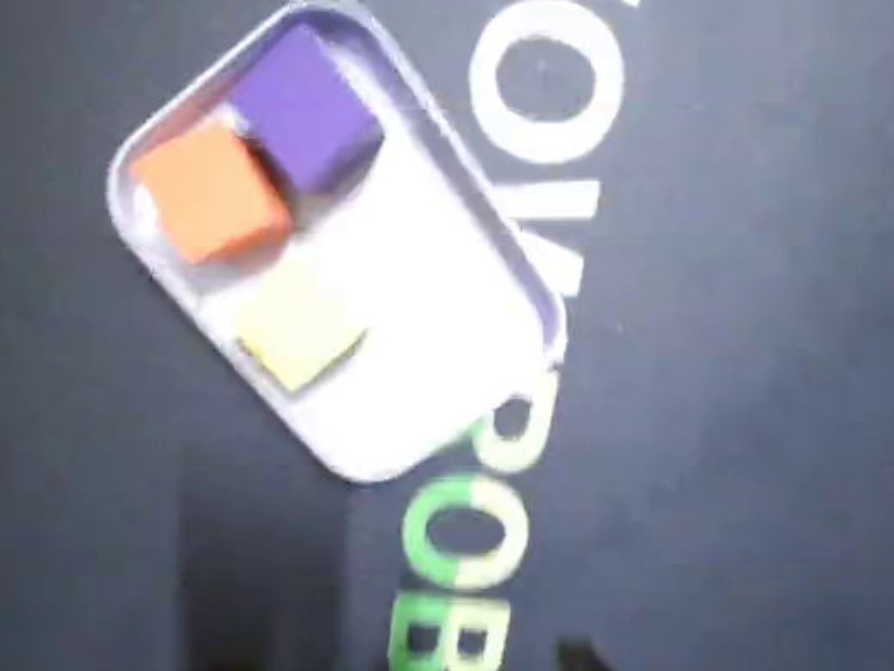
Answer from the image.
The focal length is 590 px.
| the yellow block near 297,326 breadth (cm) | 2.8 |
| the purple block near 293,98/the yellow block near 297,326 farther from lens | yellow block |
